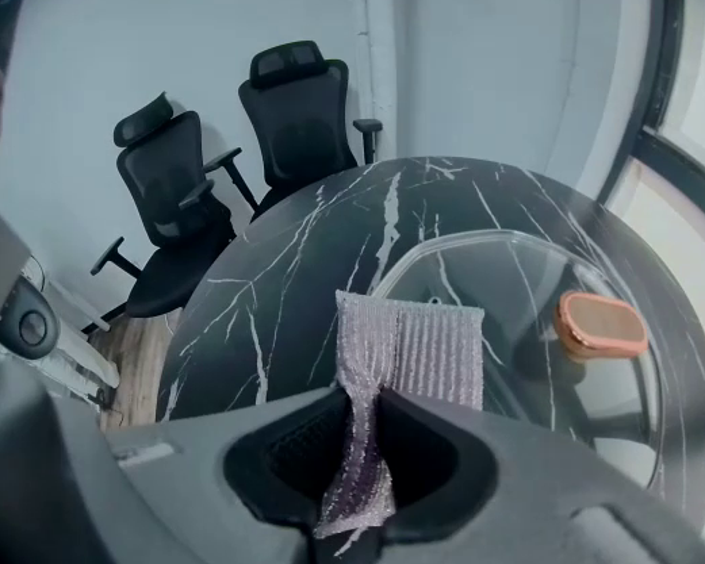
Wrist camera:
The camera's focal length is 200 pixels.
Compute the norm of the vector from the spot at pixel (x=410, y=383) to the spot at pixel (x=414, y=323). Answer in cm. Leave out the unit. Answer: 3.4
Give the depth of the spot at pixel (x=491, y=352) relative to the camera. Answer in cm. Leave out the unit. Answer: 13.0
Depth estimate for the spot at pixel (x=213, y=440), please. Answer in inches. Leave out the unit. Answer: 1.8
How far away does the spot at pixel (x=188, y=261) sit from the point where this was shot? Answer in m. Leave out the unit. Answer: 0.742
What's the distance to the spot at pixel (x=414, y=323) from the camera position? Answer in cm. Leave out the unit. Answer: 11.1
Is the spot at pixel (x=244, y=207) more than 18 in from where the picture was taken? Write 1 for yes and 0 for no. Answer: 1
